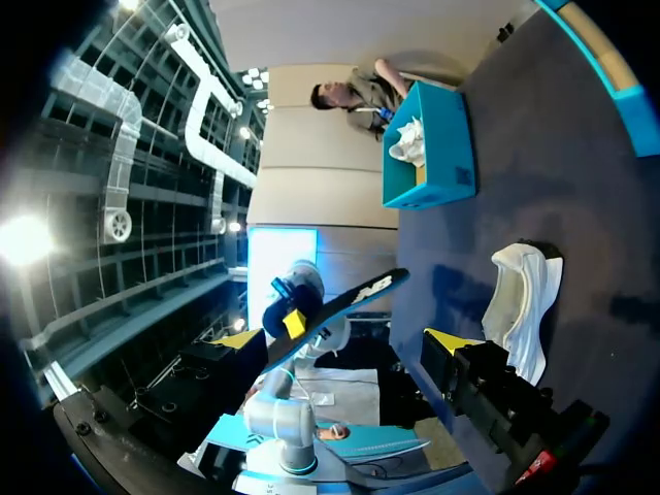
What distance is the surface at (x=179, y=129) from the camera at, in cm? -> Approx. 269.9 centimetres.
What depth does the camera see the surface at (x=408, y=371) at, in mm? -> Approx. 773 millimetres.
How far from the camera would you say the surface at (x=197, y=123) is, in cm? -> Approx. 295.4 centimetres.
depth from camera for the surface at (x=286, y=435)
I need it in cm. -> Approx. 39.5 centimetres.
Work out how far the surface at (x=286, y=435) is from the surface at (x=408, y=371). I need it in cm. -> Approx. 56.1 centimetres.
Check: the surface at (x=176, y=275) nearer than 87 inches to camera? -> No.
